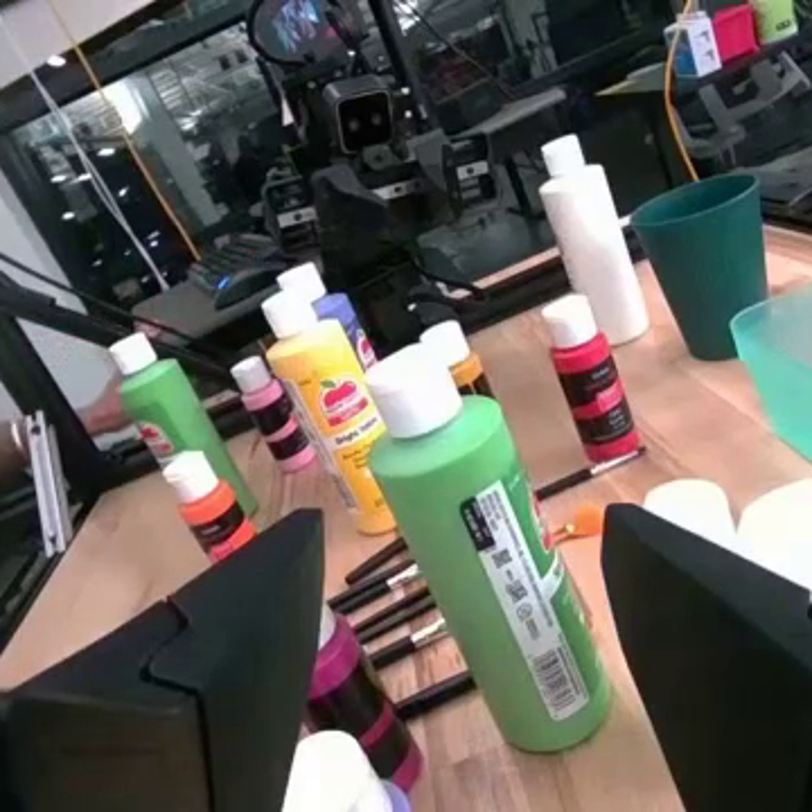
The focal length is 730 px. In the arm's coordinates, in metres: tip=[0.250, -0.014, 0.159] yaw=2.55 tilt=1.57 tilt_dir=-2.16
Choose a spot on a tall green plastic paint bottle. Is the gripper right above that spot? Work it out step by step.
Tall green plastic paint bottle: pixel (492, 562)
Spot straight below the gripper: below the picture
Error right in the picture ≈ -0.016 m
Error up in the picture ≈ 0.113 m
Picture right, in the arm's axes = (cos(yaw), sin(yaw)) = (cos(2.55), sin(2.55)) = (-0.830, 0.558)
Picture up, in the arm's axes = (-sin(yaw), cos(yaw)) = (-0.558, -0.830)
Move = error right × picture right + error up × picture up = -0.016 × (-0.830, 0.558) + 0.113 × (-0.558, -0.830) = (-0.050, -0.103) m
New position = tip + move = (0.250, -0.014) + (-0.050, -0.103) = (0.200, -0.117) m
Distance to move = √((-0.050)² + (-0.103)²) = 0.114 m
Lined up (within 0.02 m)? 0.114 ≥ 0.02, so no
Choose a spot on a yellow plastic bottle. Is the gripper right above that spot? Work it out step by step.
Yellow plastic bottle: pixel (328, 416)
Spot straight below the gripper: below the picture
Error right in the picture ≈ -0.096 m
Error up in the picture ≈ 0.314 m
Picture right, in the arm's axes = (cos(yaw), sin(yaw)) = (cos(2.55), sin(2.55)) = (-0.830, 0.558)
Picture up, in the arm's axes = (-sin(yaw), cos(yaw)) = (-0.558, -0.830)
Move = error right × picture right + error up × picture up = -0.096 × (-0.830, 0.558) + 0.314 × (-0.558, -0.830) = (-0.096, -0.314) m
New position = tip + move = (0.250, -0.014) + (-0.096, -0.314) = (0.154, -0.328) m
Distance to move = √((-0.096)² + (-0.314)²) = 0.328 m
Lined up (within 0.02 m)? 0.328 ≥ 0.02, so no
